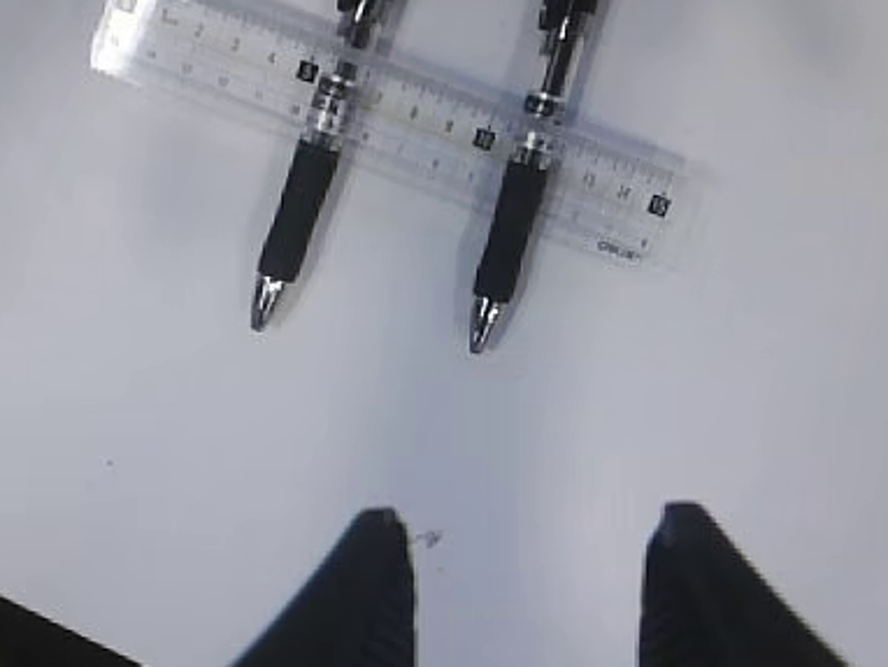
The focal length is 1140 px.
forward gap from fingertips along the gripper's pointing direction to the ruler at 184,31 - 214 millimetres
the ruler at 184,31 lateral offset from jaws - left 87 millimetres
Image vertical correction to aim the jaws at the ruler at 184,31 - up
